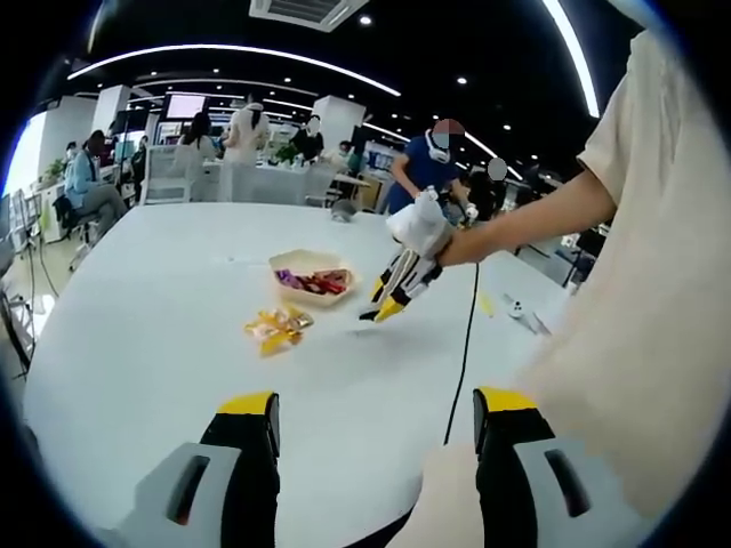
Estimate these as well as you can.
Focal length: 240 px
What's the distance from my viewpoint to the spot at pixel <435, 267>?
0.35 m.
is the spot at pixel <516, 344> behind the spot at pixel <521, 290> depth-wise
Nope.
Quick sanity check: the spot at pixel <210, 348> more than 0.2 m out from the camera?
Yep.
what is distance of the spot at pixel <367, 223> to the camera
1.15 m.
Find which of the spot at pixel <288, 320> and the spot at pixel <482, 309> lies farther from the camera.
The spot at pixel <482, 309>.
